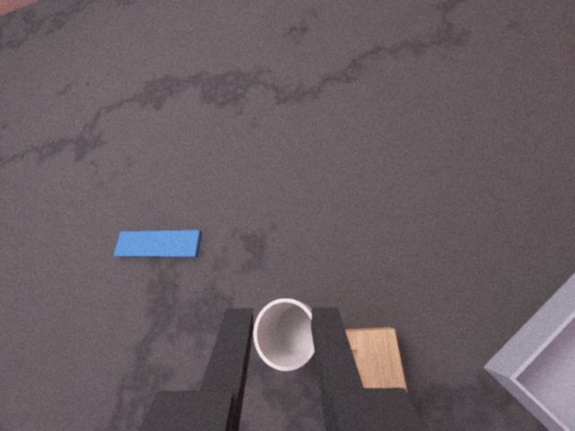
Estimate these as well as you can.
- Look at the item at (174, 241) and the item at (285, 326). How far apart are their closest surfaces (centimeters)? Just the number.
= 9.4
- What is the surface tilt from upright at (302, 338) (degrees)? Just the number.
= 90
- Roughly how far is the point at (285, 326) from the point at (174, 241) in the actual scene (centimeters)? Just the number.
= 13.4
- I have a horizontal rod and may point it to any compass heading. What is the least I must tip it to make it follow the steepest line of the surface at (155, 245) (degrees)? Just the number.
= 0
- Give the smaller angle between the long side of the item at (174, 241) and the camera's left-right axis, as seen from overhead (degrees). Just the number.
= 3
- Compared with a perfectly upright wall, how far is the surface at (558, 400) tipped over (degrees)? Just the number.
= 90
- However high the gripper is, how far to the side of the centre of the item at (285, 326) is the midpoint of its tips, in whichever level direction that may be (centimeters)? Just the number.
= 1.3
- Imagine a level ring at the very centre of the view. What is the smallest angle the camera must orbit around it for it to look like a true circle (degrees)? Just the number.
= 24
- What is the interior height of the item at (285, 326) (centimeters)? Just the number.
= 4.3
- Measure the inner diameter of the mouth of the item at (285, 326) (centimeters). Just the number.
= 3.7
